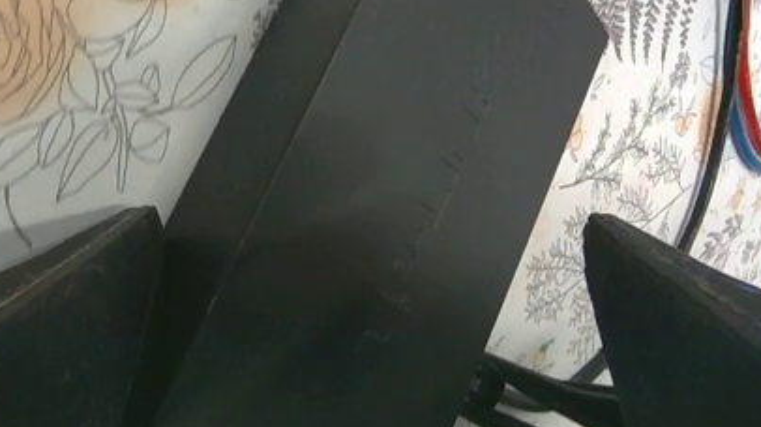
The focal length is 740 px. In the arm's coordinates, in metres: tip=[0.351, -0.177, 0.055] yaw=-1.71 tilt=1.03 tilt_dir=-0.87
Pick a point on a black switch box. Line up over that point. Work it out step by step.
Black switch box: at (351, 223)
Going straight down, the gripper lands at: (338, 221)
Offset right in the image ~ 0.003 m
Offset up in the image ~ -0.002 m
Image right, in the arm's axes = (cos(yaw), sin(yaw)) = (cos(-1.71), sin(-1.71)) = (-0.139, -0.990)
Image up, in the arm's axes = (-sin(yaw), cos(yaw)) = (0.990, -0.139)
Move = offset right * image right + offset up * image up = 0.003 * (-0.139, -0.990) + (-0.002) * (0.990, -0.139) = (-0.002, -0.003) m
Target = tip + move = (0.351, -0.177) + (-0.002, -0.003) = (0.349, -0.180) m
Distance to move = sqrt((-0.002)**2 + (-0.003)**2) = 0.004 m
Lined up before the move (within 0.02 m)? 0.004 < 0.02, so yes
